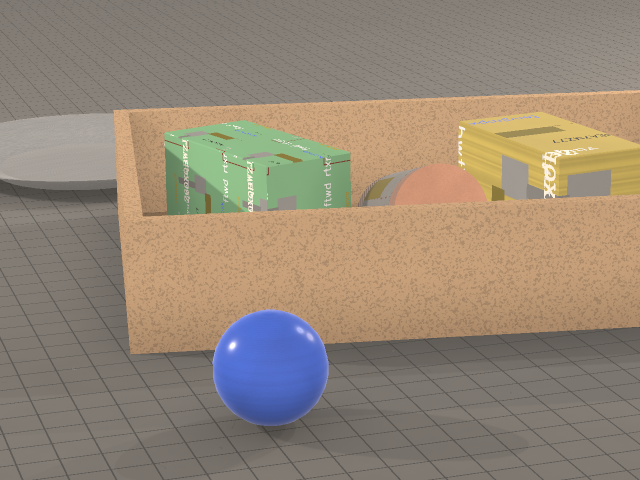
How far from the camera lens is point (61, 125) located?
150.4 cm

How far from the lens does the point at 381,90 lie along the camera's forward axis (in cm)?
170.3

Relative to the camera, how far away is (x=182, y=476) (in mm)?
832

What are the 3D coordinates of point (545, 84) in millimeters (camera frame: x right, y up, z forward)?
(214, 147, 1722)

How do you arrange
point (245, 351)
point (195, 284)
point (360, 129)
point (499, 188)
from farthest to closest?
point (360, 129), point (499, 188), point (195, 284), point (245, 351)

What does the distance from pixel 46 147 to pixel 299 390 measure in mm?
657

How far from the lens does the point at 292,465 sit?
0.843 m

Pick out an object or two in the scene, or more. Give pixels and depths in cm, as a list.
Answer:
- ball (270,368): 85.9 cm

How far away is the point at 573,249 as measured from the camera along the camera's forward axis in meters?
1.012

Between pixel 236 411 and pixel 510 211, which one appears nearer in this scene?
pixel 236 411

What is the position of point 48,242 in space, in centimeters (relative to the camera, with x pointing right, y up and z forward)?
(-18.1, -0.2, 121.3)

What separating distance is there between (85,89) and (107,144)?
10.26 inches

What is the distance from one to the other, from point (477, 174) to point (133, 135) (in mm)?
243

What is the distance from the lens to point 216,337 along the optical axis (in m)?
0.999

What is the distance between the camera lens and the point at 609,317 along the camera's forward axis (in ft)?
3.365

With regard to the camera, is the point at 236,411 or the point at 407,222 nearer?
the point at 236,411

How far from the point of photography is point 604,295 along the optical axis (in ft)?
3.352

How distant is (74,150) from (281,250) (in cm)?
50.7
